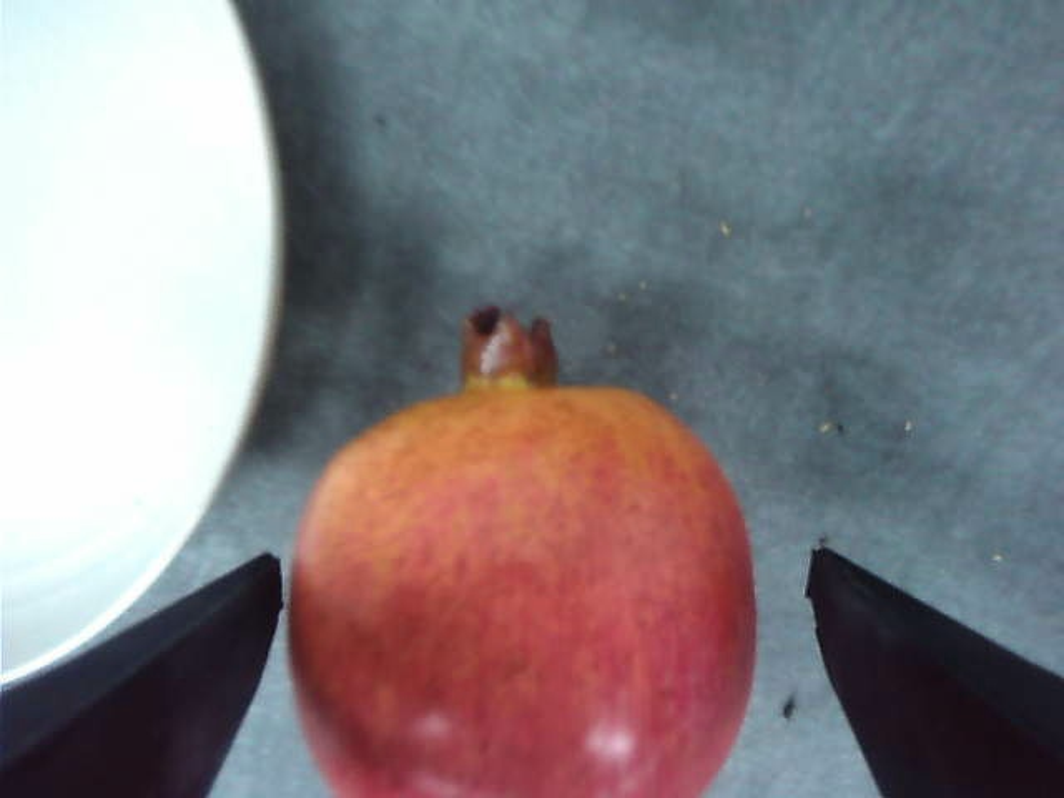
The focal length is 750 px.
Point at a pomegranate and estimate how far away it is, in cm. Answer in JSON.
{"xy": [522, 615], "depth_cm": 9.1}
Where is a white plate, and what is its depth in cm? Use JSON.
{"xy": [138, 211], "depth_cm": 15.6}
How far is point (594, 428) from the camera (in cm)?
10.7
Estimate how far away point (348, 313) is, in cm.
16.3
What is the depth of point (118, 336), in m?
0.162
